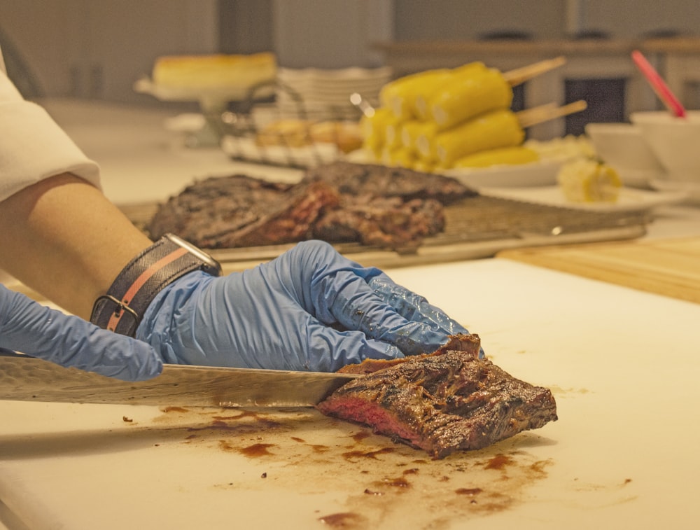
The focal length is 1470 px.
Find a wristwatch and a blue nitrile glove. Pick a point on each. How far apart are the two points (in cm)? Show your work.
Wristwatch: at (148, 281), depth ≈ 83.5 cm
Blue nitrile glove: at (293, 316), depth ≈ 80.1 cm
Difference in the image plane ≈ 8.6 cm
Depth difference = 83.5 - 80.1 = 3.4 cm
Distance = √(difference in the image plane² + depth difference²) = √(8.6² + 3.4²) = 9.2 cm
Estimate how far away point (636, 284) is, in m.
0.971
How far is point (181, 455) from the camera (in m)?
0.738
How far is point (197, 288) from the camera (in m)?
0.831
